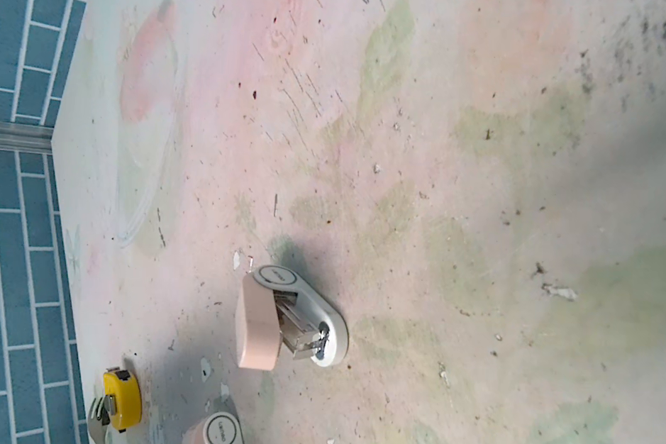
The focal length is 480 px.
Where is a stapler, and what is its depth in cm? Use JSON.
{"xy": [313, 320], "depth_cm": 24.7}
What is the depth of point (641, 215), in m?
0.137
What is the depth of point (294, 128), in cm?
26.7
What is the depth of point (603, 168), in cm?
14.5
